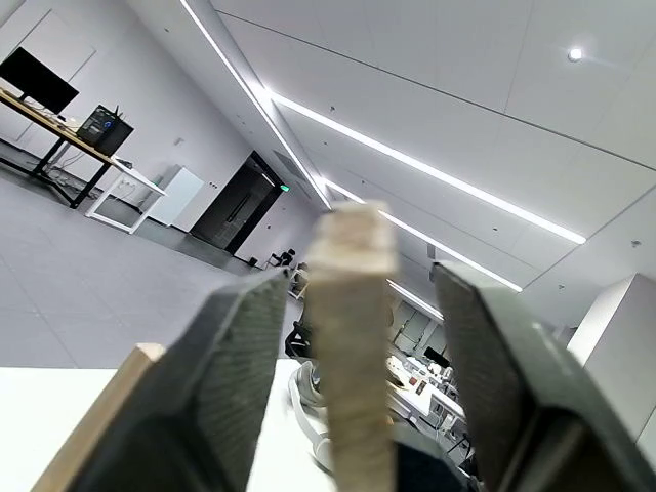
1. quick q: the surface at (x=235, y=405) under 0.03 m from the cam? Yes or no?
no
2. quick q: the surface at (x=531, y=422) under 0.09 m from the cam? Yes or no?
yes
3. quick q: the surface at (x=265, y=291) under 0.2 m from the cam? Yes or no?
yes
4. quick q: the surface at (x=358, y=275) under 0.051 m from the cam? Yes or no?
no
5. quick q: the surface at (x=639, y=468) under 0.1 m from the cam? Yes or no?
yes
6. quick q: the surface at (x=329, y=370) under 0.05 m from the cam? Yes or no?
no
